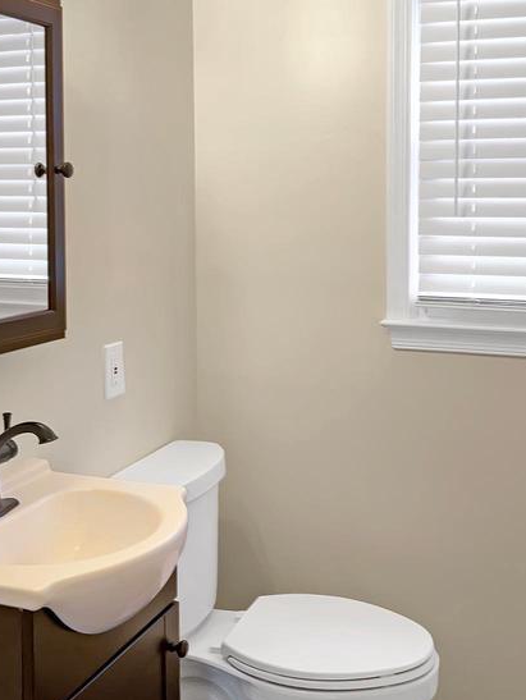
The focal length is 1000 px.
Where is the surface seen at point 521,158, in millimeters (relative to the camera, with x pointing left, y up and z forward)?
(-627, 466, 2428)

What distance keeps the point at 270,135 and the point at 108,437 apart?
0.91m

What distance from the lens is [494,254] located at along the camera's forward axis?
248cm

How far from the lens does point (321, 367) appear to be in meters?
2.67

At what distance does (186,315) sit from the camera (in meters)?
2.74

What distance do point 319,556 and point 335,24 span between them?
1.40m

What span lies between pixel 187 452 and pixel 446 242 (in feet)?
2.76

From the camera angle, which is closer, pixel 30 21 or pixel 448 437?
pixel 30 21

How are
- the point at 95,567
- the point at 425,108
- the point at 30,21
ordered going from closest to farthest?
the point at 95,567, the point at 30,21, the point at 425,108

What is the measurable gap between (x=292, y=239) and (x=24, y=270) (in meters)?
0.95

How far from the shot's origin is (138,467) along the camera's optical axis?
7.86 ft

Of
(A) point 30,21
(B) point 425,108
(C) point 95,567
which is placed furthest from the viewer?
(B) point 425,108

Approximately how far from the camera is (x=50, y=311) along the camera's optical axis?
1936 mm

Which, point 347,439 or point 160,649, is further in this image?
point 347,439

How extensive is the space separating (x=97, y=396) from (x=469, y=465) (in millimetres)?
958

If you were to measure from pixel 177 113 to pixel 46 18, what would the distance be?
77 cm

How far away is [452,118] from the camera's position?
8.15ft

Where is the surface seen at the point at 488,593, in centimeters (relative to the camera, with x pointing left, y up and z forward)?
(-58, -63, 257)

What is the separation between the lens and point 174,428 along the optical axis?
8.81ft

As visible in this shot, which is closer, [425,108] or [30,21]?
[30,21]

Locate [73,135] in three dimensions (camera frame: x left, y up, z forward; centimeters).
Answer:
(40, 46, 216)

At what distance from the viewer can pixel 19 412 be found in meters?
2.01

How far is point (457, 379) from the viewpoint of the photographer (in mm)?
2537
